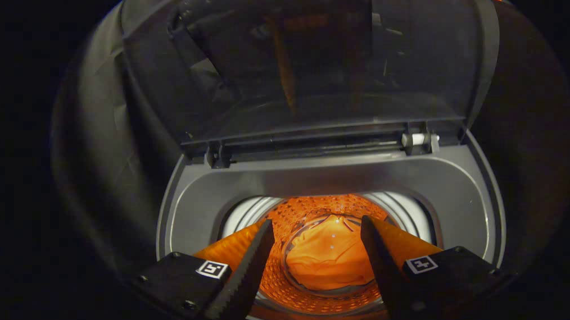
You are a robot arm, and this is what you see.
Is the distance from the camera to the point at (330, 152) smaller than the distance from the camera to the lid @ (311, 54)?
nope
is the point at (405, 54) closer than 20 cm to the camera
yep
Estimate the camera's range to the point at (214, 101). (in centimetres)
~17.4 cm
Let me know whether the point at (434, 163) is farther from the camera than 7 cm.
yep
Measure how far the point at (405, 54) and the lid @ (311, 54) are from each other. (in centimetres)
~7.7 cm
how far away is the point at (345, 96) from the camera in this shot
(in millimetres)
~145 mm
